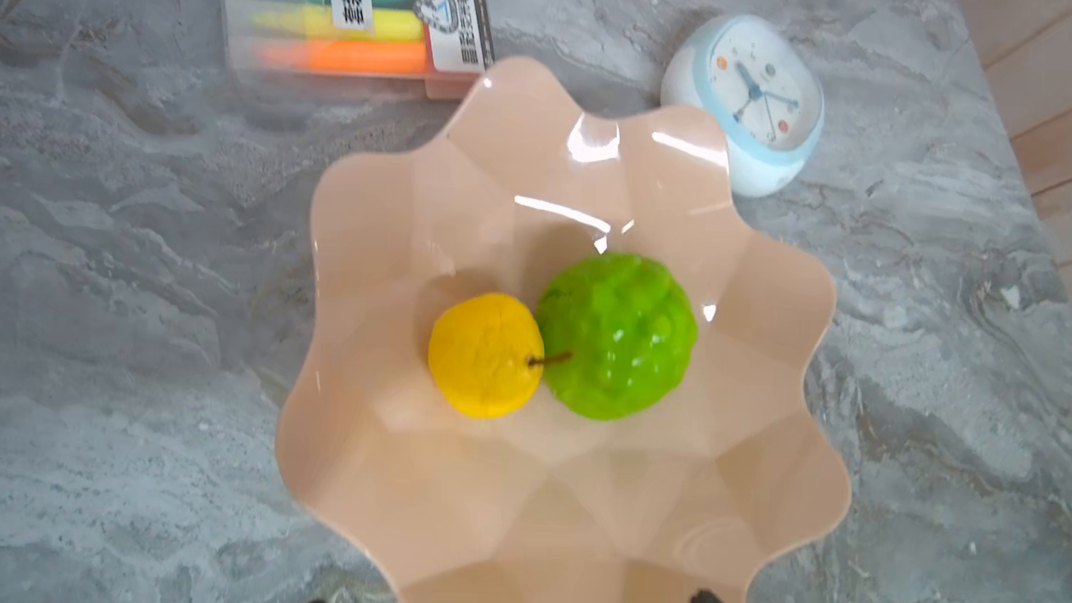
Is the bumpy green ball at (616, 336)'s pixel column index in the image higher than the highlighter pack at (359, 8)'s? yes
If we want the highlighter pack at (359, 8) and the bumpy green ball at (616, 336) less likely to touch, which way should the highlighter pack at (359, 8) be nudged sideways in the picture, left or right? left
